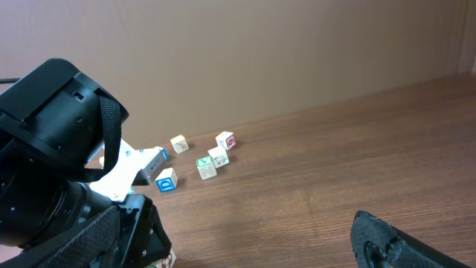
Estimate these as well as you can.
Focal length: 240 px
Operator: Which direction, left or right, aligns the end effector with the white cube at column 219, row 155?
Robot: Left, as far as I can tell.
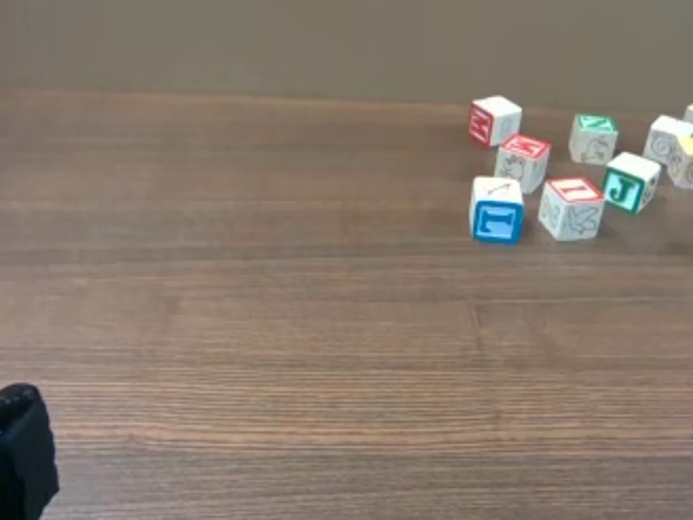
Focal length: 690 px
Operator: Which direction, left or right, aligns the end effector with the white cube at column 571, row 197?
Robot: Right, as far as I can tell.
